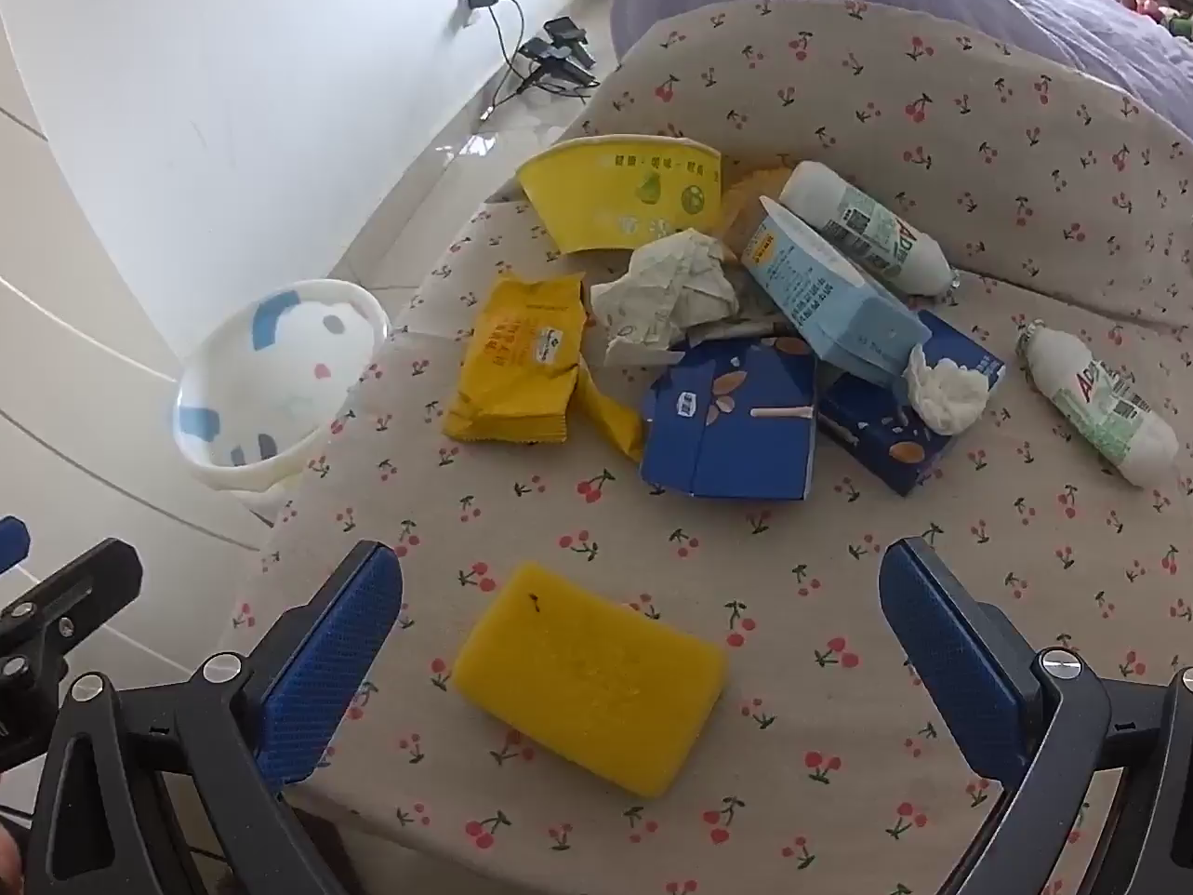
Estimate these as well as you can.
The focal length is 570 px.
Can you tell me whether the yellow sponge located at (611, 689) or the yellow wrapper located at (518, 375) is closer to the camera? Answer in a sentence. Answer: Checking the yellow sponge located at (611, 689) against the yellow wrapper located at (518, 375), the one with less depth is the yellow sponge.
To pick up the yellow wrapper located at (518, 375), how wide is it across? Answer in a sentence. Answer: From the image, the width of the yellow wrapper located at (518, 375) is estimated at 0.058 m.
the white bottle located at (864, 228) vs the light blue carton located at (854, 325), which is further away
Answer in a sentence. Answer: Of the two, the white bottle located at (864, 228) and the light blue carton located at (854, 325), the farther is the white bottle.
